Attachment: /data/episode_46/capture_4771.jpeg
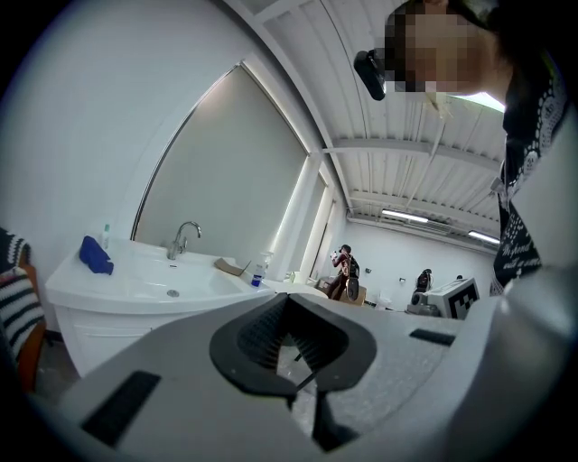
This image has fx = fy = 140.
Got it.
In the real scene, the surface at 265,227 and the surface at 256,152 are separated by 0.9 m, point to point.
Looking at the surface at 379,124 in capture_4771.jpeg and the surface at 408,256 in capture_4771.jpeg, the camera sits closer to the surface at 379,124 in capture_4771.jpeg.
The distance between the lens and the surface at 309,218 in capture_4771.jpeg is 2.7 m.
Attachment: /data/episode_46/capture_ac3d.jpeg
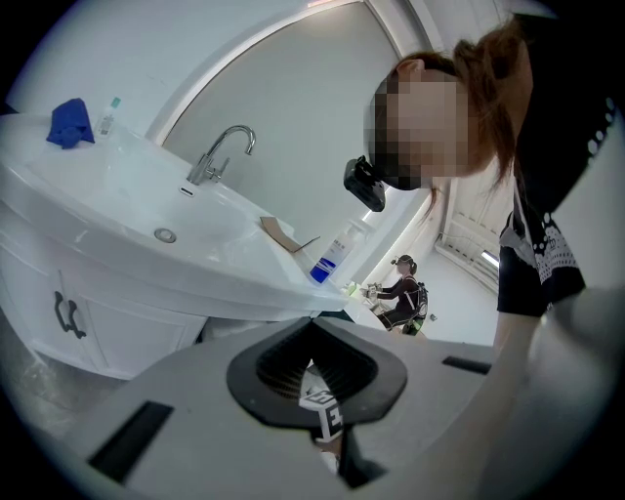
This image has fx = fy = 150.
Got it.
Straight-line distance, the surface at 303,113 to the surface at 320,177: 0.4 m.
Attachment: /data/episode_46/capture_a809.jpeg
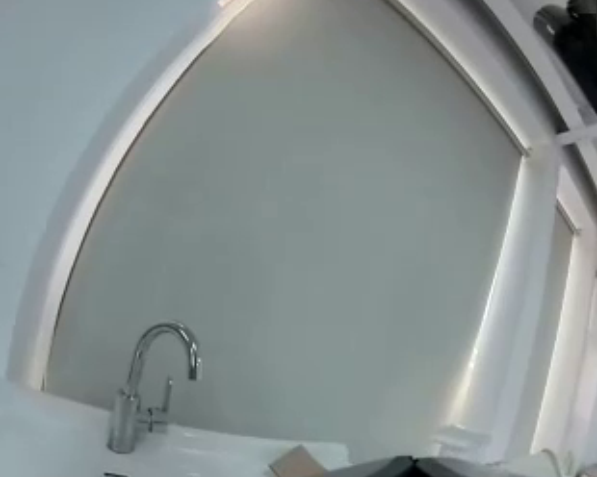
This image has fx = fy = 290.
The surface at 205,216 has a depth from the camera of 0.8 m.
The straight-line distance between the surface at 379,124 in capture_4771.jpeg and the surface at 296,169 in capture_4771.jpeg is 1.4 m.
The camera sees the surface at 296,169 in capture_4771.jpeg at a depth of 2.0 m.
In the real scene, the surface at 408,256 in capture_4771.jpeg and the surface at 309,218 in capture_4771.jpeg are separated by 3.7 m, point to point.
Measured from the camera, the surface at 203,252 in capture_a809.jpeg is 0.8 m away.
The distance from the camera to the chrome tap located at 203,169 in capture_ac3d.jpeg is 0.4 m.
